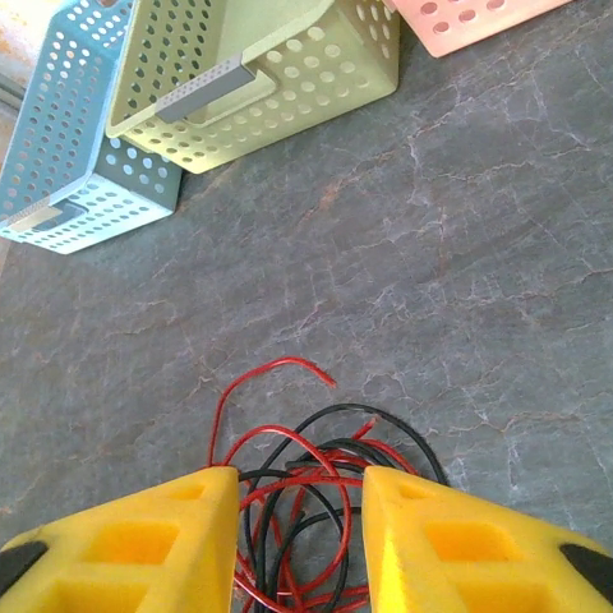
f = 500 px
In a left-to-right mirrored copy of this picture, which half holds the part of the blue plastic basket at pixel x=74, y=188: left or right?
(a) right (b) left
a
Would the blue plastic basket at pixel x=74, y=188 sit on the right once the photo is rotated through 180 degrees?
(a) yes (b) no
a
